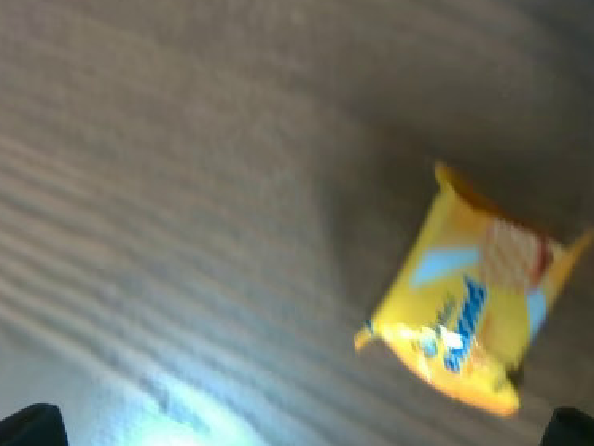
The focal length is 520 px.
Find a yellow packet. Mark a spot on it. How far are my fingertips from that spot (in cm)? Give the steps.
Where the fingertips would meet: at (293, 433), depth ≈ 9.5 cm
Yellow packet: at (459, 314), depth ≈ 18.1 cm
Forward = object depth - fingertip depth = 18.1 - 9.5 = 8.6 cm
Right of the fingertips ≈ 5.7 cm
Down from the fingertips ≈ -1.1 cm
Distance = sqrt(forward^2 + right^2 + down^2) = sqrt(8.6^2 + 5.7^2 + (-1.1)^2) = 10.4 cm
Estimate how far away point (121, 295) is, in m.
0.219
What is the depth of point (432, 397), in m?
0.206
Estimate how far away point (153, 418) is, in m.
0.215
